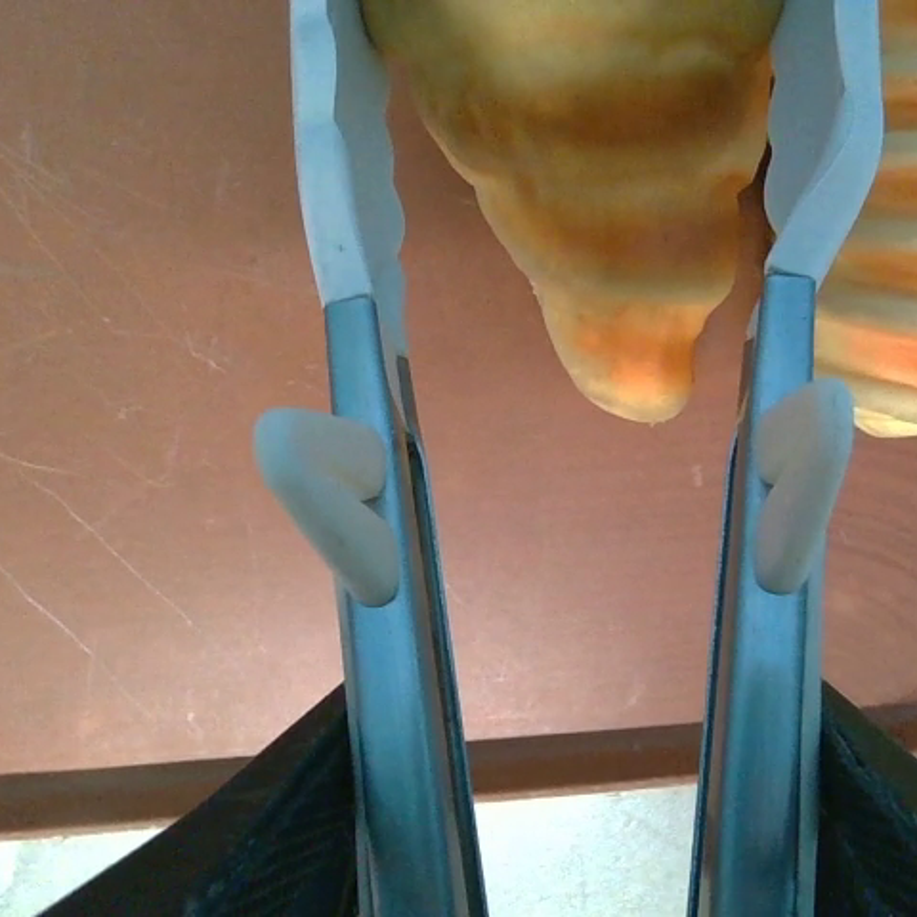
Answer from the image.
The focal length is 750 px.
Hit the croissant located at [598, 230] from its left side, as seen in the image: would it move toward the picture's middle? Answer: no
Which way should the camera pan to bring the croissant located at [598, 230] to the centre of the view, right or left? Answer: right
